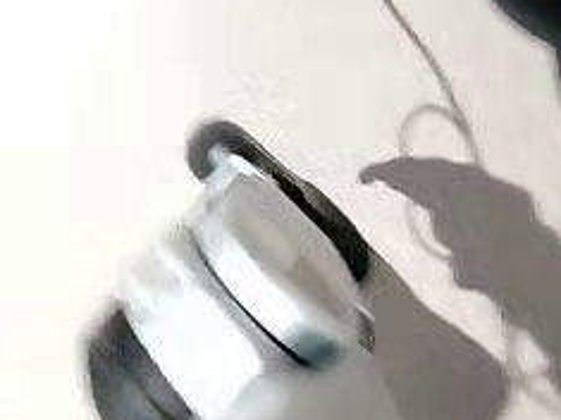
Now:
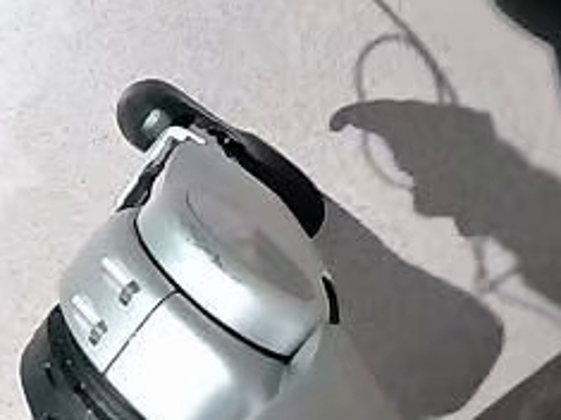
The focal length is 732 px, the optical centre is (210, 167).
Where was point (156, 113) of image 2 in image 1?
[218, 146]
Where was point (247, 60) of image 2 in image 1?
[309, 111]
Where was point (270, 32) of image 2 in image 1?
[333, 85]
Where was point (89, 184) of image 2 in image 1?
[155, 220]
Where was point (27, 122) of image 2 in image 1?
[101, 159]
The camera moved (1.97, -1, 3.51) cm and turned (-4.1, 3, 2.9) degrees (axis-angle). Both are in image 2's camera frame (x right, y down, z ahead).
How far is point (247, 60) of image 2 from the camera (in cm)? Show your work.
Match in image 1: (309, 111)
Lens distortion: small
Corrected for the turn = (309, 111) rotated by (4.1, -3, -2.9) degrees = (267, 54)
Parallax in x = 267 - 247 = 20 px
Pixels from centre = 267 - 210 = 57 px
Depth = (focal length * move right - pixels from centre * move ahead) / parallax = (732 * 1.97 - 57 * 3.51) / 20 = (1442.04 - 200.07) / 20 = 1241.97 / 20 = 62.1 cm
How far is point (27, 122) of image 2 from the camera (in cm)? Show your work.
Match in image 1: (101, 159)
Lens distortion: small
Corrected for the turn = (101, 159) rotated by (4.1, -3, -2.9) degrees = (59, 113)
Parallax in x = 59 - 27 = 32 px
Pixels from centre = 59 - 210 = -151 px
Depth = (focal length * move right - pixels from centre * move ahead) / parallax = (732 * 1.97 - (-151) * 3.51) / 32 = (1442.04 - (-530.01)) / 32 = 1972.05 / 32 = 61.6 cm
